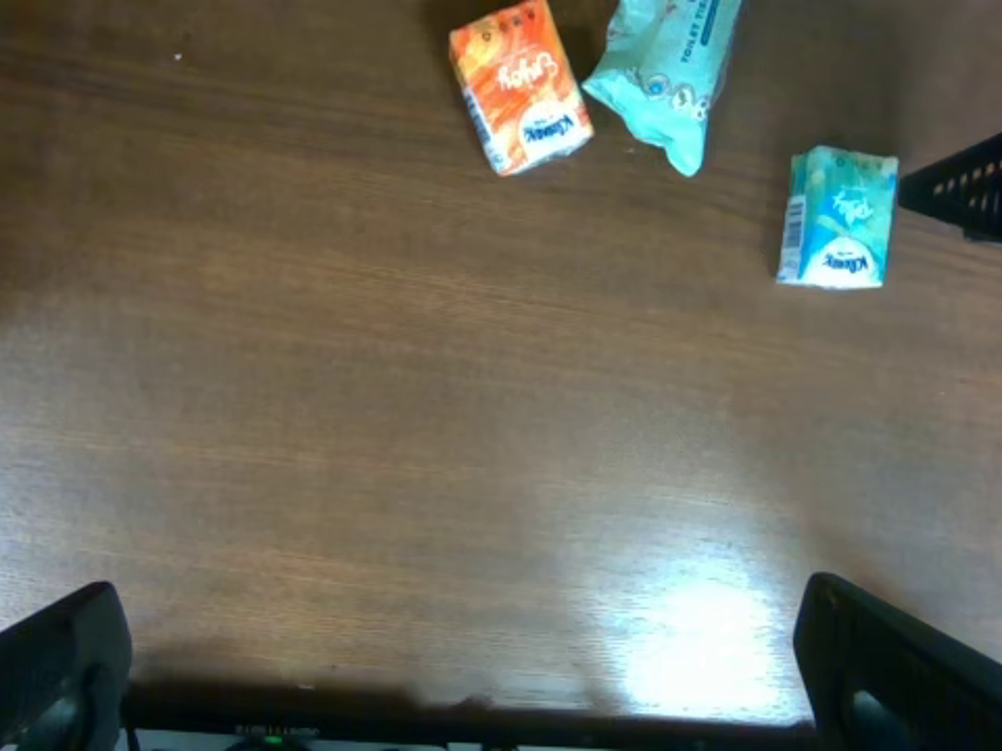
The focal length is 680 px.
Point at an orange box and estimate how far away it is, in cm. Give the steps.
Pixel: (510, 61)
Endpoints: (467, 107), (569, 69)
Size in pixels = sqrt((569 - 467)**2 + (107 - 69)**2) = 109 px
Real size ~ 5.5 cm
Depth = focal length * real size / size in pixels = 680 * 5.5 / 109 = 34.3 cm
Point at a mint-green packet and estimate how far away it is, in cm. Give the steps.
Pixel: (844, 180)
Endpoints: (830, 286), (847, 152)
Size in pixels = sqrt((847 - 830)**2 + (286 - 152)**2) = 135 px
Real size ~ 7.4 cm
Depth = focal length * real size / size in pixels = 680 * 7.4 / 135 = 37.3 cm
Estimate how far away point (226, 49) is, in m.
0.347
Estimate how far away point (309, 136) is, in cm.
35.8
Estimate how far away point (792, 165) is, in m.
0.400
